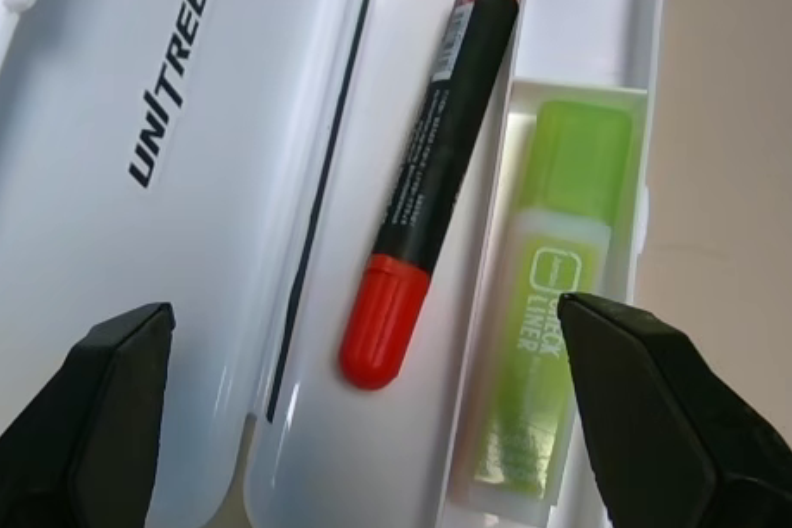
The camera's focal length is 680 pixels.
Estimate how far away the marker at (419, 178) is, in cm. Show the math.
Actual size ≈ 1.6 cm
Edges: (399, 171), (458, 191)
Size in pixels = sqrt((458 - 399)^2 + (191 - 171)^2) = 62 px
Distance = focal length * actual size / size in pixels = 680 * 1.6 / 62 = 17.5 cm
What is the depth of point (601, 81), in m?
0.190
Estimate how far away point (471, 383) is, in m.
0.166
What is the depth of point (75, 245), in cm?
13.1
